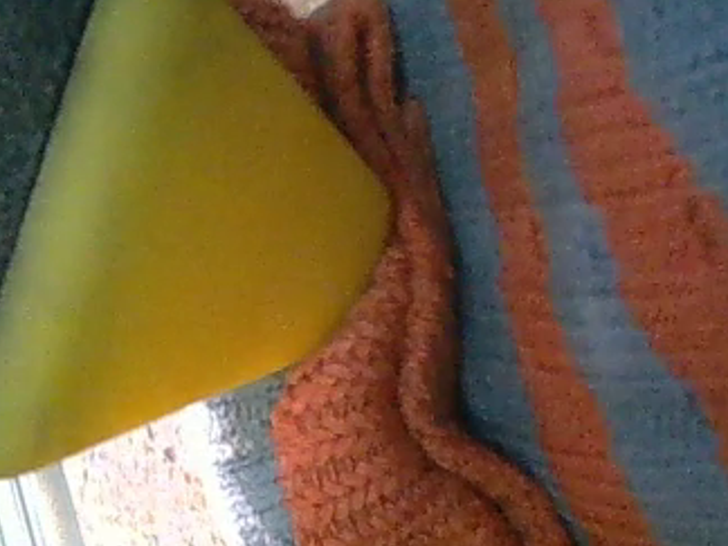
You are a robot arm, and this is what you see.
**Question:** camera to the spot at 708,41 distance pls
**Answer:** 61 millimetres

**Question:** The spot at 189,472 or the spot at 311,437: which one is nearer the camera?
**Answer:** the spot at 311,437

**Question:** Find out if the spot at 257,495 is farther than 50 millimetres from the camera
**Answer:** yep

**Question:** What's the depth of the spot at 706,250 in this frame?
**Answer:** 64 millimetres

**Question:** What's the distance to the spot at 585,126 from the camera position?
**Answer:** 70 millimetres

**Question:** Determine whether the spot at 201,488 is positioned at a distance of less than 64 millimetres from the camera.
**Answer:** nope

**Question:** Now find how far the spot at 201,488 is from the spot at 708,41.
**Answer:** 114 millimetres

